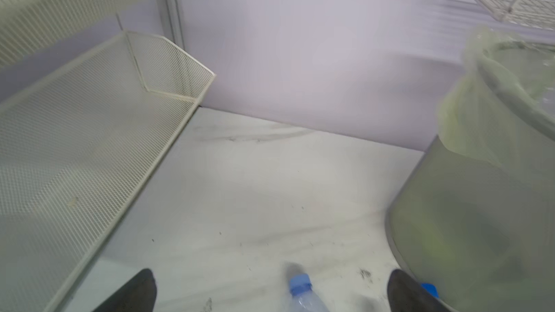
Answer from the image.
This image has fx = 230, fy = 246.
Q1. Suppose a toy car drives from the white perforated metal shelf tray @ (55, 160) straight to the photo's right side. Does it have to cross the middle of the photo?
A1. yes

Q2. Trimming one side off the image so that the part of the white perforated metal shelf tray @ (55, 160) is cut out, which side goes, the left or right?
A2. left

